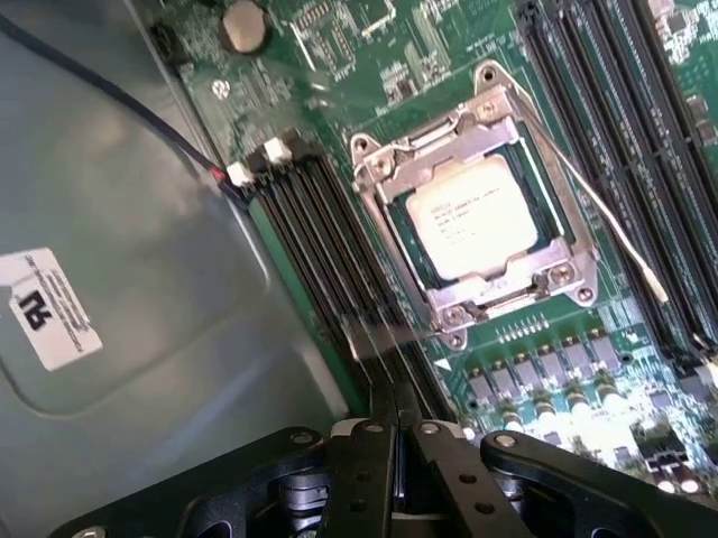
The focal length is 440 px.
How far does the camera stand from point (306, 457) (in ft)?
0.312

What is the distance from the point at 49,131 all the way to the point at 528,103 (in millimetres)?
161

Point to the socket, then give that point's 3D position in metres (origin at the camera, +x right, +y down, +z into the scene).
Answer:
[459,297], at (0.042, 0.010, 0.183)

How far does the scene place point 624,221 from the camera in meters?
0.163

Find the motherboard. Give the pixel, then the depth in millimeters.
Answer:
[371, 67], 178 millimeters

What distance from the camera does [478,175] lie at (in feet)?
0.556

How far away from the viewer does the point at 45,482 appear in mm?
94

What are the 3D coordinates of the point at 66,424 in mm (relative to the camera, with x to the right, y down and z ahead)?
(-69, 35, 103)

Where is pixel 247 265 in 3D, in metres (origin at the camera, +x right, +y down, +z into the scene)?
(-0.049, -0.004, 0.197)

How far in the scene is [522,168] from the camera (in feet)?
0.550

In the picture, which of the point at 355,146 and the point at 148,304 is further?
the point at 355,146

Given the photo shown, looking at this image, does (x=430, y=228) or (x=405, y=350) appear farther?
(x=405, y=350)

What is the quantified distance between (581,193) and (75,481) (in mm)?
181

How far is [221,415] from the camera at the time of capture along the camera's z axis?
5.89 inches

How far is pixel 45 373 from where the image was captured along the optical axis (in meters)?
0.103

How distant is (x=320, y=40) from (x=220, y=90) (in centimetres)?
5.1

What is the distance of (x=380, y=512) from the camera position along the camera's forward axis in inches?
2.82

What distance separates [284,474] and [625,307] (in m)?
0.149

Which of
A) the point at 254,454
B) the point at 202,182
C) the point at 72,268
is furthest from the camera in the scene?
the point at 202,182
